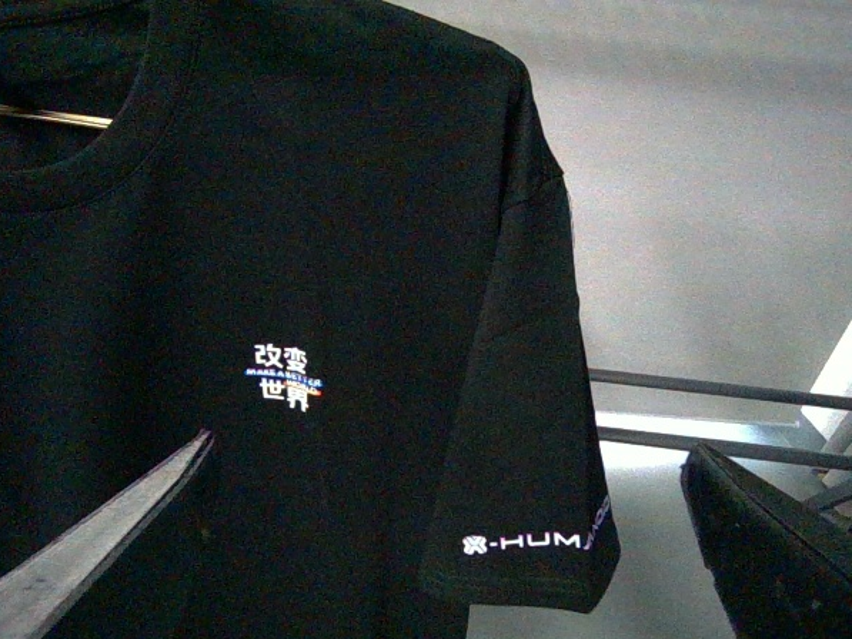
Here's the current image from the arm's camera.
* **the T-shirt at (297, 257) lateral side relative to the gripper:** left
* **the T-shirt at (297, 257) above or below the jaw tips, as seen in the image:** above
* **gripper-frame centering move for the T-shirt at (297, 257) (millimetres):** left 59; down 37
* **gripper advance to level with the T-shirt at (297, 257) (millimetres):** 196
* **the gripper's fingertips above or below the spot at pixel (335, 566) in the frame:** above
